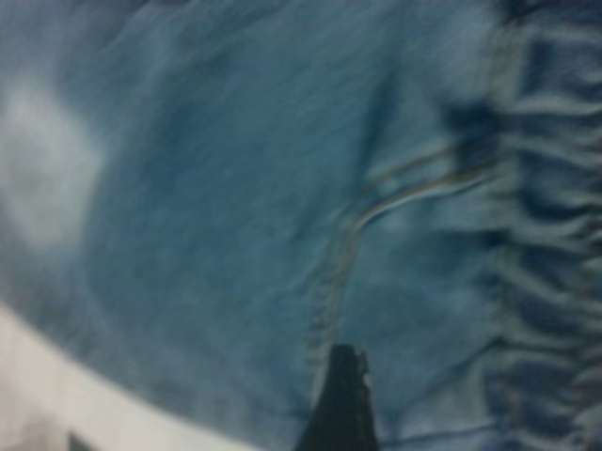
So how far away from us is the surface at [64, 222] in this picture? Give it in centimetres. Roughly is fine. Leave out the unit. Answer: 34
How far is the surface at [483, 65] from where the picture was taken? Give it in centimetres. Roughly is fine. Leave out the unit. Answer: 17
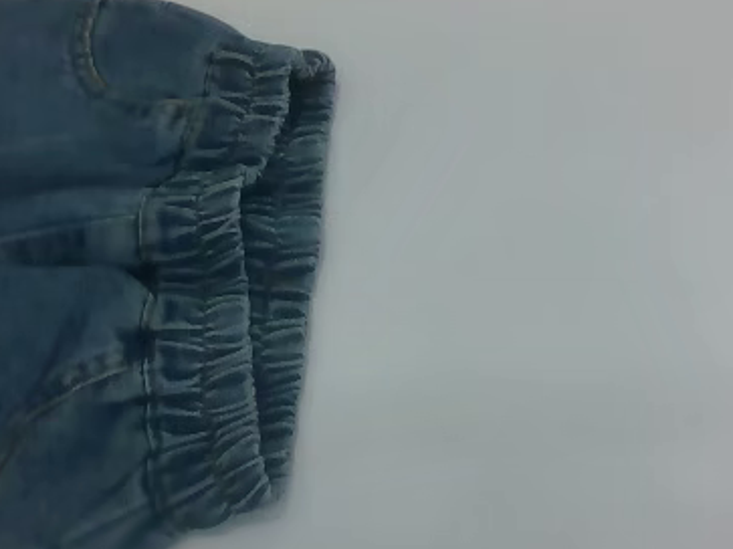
So how far away from us is the surface at [99, 277] in this picture? Give it in centimetres. Roughly is fine. Leave out the unit. Answer: 53
How far is the surface at [534, 443] from where the picture was taken? Give it in centimetres. Roughly is fine. Leave out the unit. Answer: 47
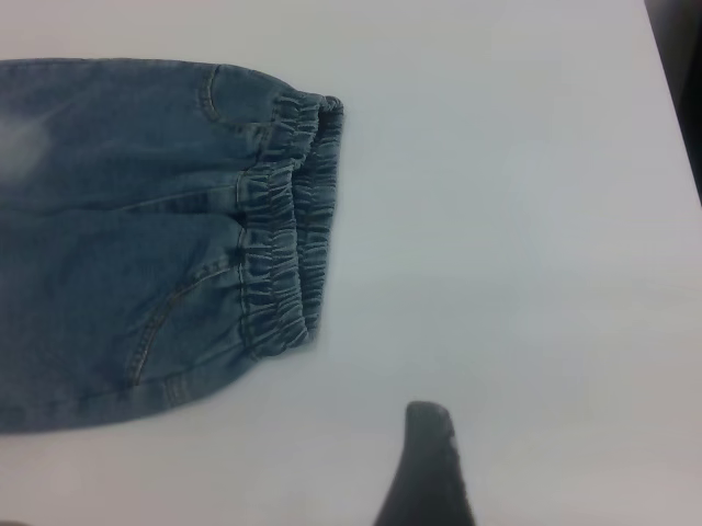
So how far away from us is the surface at [632, 503] in this picture? Give it in centimetres. Roughly is fine. Leave out the unit. Answer: 39
How far is the surface at [22, 24] from where the picture was taken? Give it in centimetres. Roughly is fine. Leave out the unit. Answer: 70
